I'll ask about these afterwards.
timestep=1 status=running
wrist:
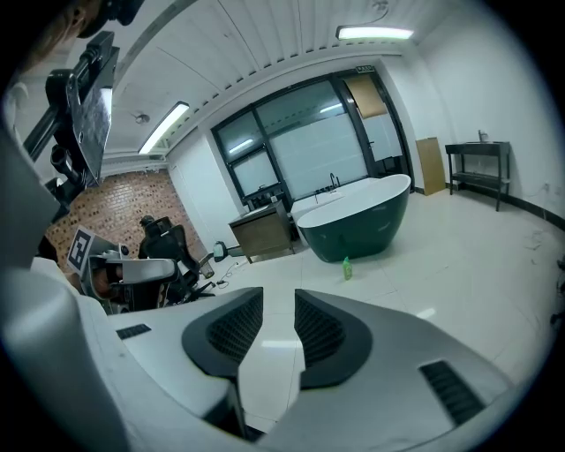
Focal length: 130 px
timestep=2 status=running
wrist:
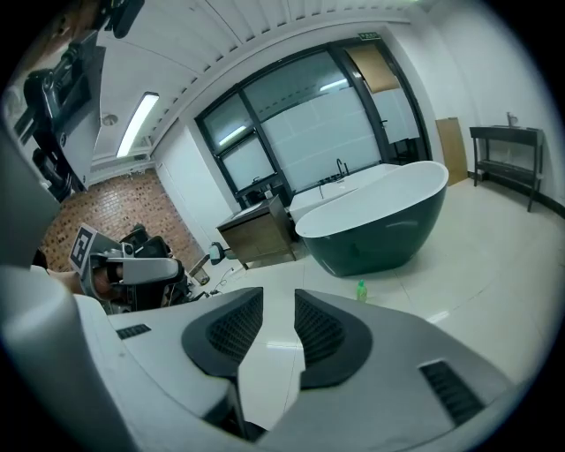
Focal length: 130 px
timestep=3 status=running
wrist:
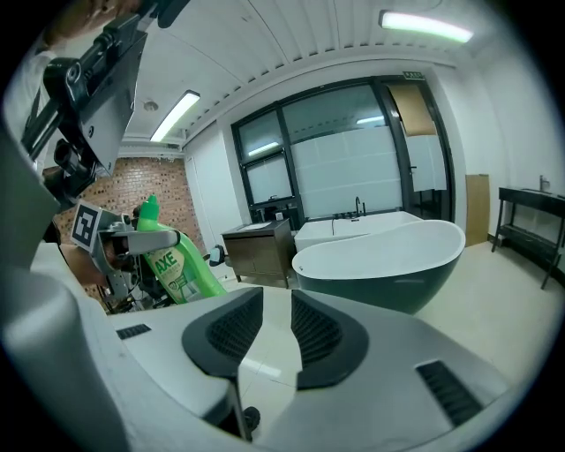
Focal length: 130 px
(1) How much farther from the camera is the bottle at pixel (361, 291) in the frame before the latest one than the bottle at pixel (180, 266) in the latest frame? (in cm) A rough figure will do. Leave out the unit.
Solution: 52
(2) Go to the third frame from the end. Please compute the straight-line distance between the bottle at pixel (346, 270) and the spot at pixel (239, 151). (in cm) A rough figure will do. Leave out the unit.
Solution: 256
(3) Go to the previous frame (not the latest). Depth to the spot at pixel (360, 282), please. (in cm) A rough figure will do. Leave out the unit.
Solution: 70
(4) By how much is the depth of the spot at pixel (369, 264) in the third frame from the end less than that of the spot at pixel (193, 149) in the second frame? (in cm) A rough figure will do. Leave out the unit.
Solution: 63
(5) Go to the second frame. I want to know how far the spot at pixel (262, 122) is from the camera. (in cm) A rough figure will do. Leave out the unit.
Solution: 169
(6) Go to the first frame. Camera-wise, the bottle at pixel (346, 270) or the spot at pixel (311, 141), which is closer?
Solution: bottle at pixel (346, 270)
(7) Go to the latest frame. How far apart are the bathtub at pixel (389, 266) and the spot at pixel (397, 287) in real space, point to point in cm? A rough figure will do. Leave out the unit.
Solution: 58
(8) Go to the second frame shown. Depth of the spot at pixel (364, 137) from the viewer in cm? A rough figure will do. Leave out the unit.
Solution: 152
